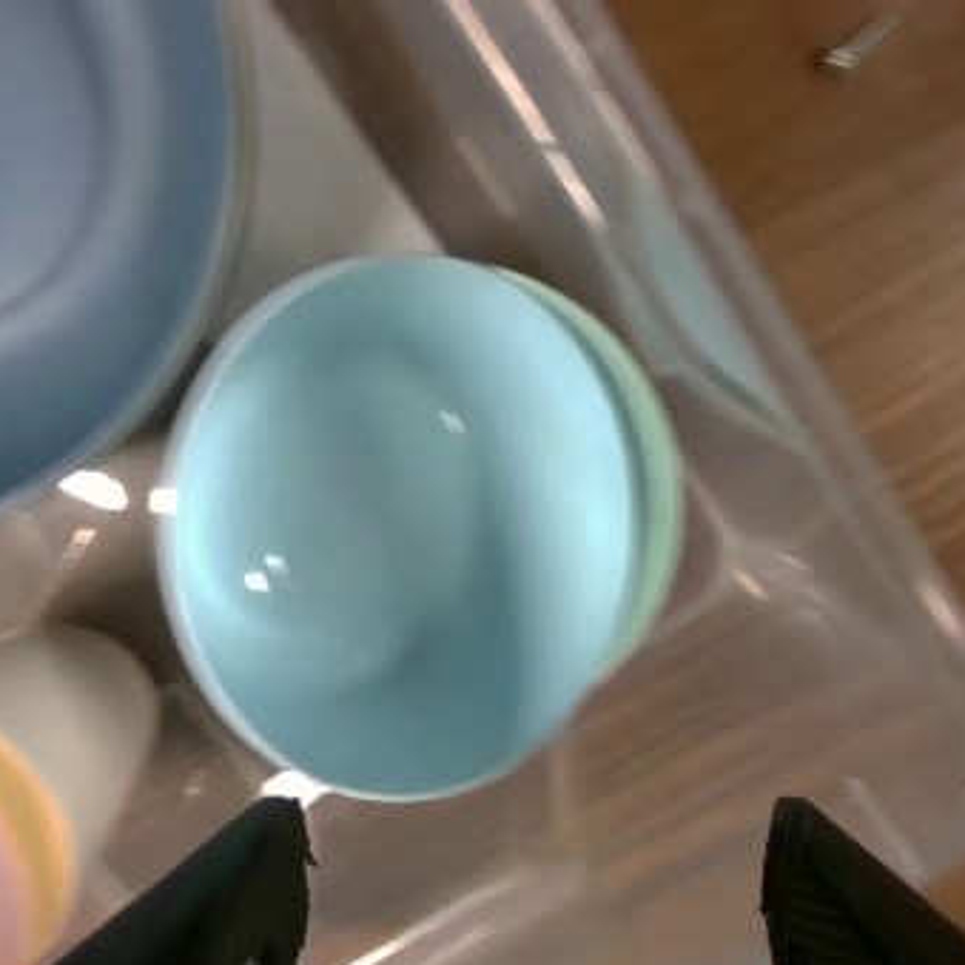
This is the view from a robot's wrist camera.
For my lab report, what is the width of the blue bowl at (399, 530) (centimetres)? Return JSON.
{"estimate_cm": 11.2}

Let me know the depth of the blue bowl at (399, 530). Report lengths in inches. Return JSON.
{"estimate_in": 9.2}

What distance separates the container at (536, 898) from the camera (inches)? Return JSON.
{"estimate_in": 12.6}

